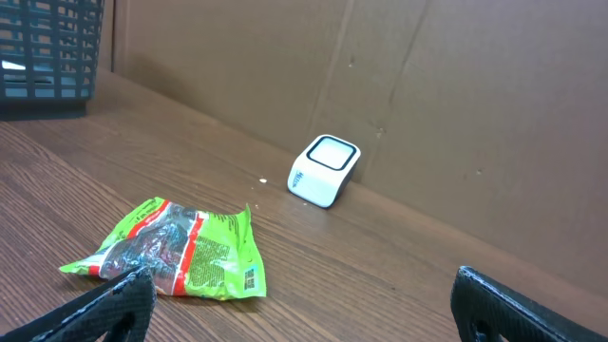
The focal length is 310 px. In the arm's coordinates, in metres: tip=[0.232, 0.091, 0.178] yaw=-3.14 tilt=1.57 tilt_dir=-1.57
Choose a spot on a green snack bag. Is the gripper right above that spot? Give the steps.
Green snack bag: at (195, 247)
Where the gripper would land: below the image
Gap right in the image ≈ -0.072 m
Gap up in the image ≈ 0.180 m
Image right, in the arm's axes = (cos(yaw), sin(yaw)) = (cos(-3.14), sin(-3.14)) = (-1.000, -0.002)
Image up, in the arm's axes = (-sin(yaw), cos(yaw)) = (0.002, -1.000)
Move = gap right × image right + gap up × image up = -0.072 × (-1.000, -0.002) + 0.180 × (0.002, -1.000) = (0.072, -0.180) m
New position = tip + move = (0.232, 0.091) + (0.072, -0.180) = (0.304, -0.089) m
Distance to move = √(0.072² + (-0.180)²) = 0.194 m
Lined up (within 0.02 m)? 0.194 ≥ 0.02, so no
